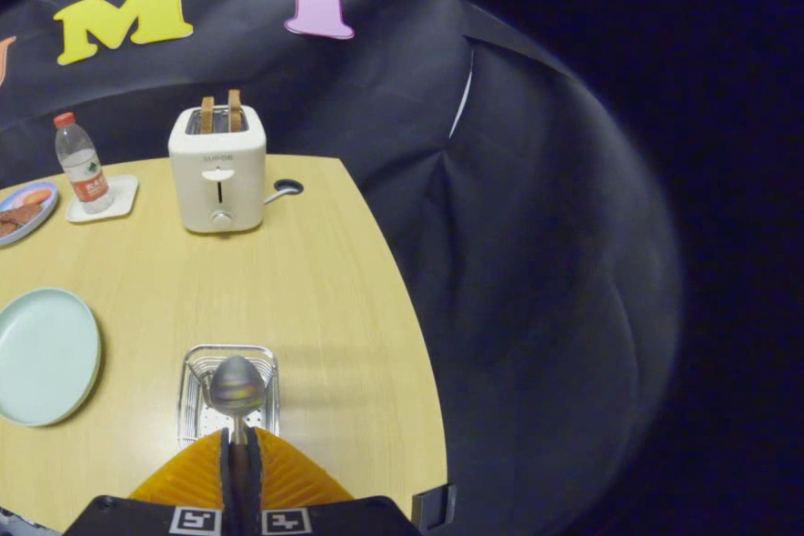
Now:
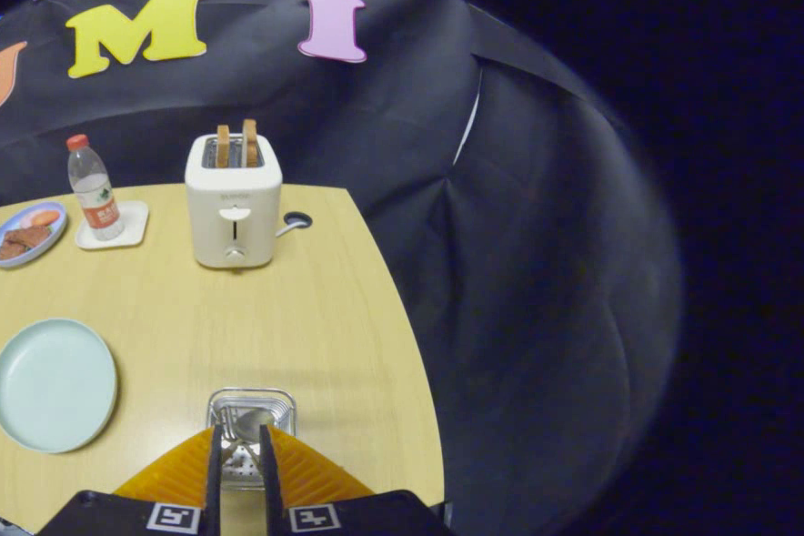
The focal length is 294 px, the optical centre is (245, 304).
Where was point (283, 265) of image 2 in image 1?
[272, 229]
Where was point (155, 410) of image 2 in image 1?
[139, 377]
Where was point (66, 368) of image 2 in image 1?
[53, 338]
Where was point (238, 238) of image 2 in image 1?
[224, 202]
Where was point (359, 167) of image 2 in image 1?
[352, 140]
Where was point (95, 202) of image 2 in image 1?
[83, 175]
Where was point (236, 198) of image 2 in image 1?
[218, 160]
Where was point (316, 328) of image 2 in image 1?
[306, 291]
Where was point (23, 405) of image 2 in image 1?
[10, 378]
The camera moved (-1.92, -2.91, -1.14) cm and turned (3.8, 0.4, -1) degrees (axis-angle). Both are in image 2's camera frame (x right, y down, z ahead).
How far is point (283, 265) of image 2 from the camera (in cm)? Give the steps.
In image 1: (272, 229)
Lens distortion: too large to triangulate
Depth by eye ≈ 46.0 cm
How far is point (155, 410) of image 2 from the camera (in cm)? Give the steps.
In image 1: (139, 377)
Lens distortion: too large to triangulate
Depth by eye ≈ 31.1 cm
